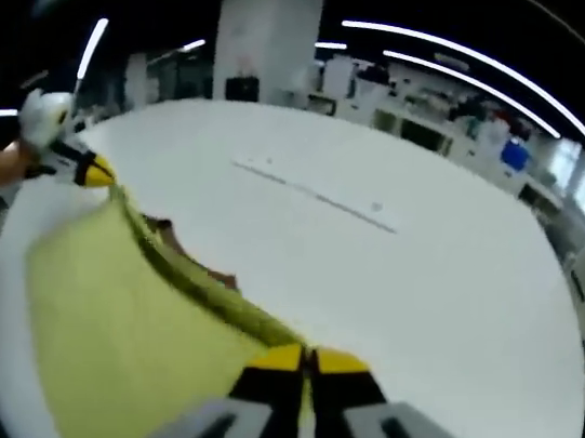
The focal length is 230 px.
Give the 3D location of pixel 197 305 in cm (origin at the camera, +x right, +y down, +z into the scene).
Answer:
(-7.5, 6.5, 15.6)

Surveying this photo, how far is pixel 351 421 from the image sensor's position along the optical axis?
0.044 meters

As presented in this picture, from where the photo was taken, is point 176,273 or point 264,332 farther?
point 176,273

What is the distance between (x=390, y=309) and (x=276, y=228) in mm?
146

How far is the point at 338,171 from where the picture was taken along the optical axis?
40.1 centimetres

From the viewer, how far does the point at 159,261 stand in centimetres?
18.3

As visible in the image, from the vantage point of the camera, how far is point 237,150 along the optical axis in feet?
1.478

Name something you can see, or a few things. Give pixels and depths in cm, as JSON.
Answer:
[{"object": "large white table", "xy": [424, 306], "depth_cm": 17.5}, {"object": "yellow-green cloth garment", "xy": [121, 328], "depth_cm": 12.5}]

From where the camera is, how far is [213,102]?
1.162 metres

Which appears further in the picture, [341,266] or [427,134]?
[427,134]

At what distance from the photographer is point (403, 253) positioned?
0.768ft

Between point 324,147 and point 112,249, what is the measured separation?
1.526ft

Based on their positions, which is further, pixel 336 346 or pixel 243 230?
pixel 243 230

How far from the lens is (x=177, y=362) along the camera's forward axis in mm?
100

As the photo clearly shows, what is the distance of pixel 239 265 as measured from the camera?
20.3 centimetres

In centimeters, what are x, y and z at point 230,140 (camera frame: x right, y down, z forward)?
(-15.0, -19.3, 51.5)

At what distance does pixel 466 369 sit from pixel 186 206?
35.7cm

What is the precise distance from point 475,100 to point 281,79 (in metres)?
5.142
